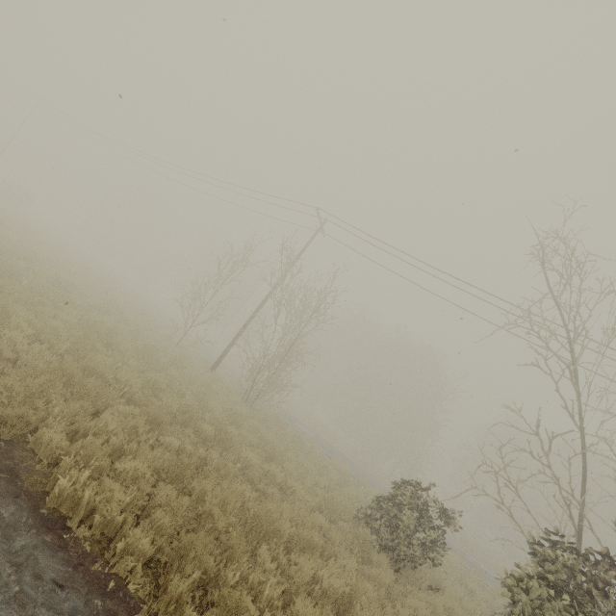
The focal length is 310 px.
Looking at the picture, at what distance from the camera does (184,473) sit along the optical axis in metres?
5.39

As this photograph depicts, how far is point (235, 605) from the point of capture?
374cm

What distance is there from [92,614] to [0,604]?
776mm

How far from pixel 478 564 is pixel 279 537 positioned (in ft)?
64.2

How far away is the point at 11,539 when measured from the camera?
312cm

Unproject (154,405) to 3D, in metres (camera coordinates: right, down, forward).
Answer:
(-3.52, 2.24, 7.06)

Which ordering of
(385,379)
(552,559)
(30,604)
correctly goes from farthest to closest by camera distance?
(385,379), (552,559), (30,604)

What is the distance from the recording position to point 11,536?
3.15m

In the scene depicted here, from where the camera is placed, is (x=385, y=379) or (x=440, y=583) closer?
(x=440, y=583)

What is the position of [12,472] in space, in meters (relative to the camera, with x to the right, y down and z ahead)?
(-3.64, 2.02, 3.79)

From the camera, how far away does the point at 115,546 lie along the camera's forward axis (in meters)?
3.70

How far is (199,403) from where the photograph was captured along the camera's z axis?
34.0ft

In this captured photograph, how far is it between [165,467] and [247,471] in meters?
2.67

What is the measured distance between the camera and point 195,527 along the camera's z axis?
4727 millimetres

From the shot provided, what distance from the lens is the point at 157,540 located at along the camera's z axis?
4066mm

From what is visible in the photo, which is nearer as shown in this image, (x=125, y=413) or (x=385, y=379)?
(x=125, y=413)

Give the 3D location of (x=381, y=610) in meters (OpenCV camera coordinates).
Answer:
(1.41, 5.80, 5.91)

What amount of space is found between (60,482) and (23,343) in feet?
12.3

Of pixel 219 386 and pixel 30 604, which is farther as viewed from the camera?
pixel 219 386

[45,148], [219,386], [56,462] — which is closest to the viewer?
[56,462]
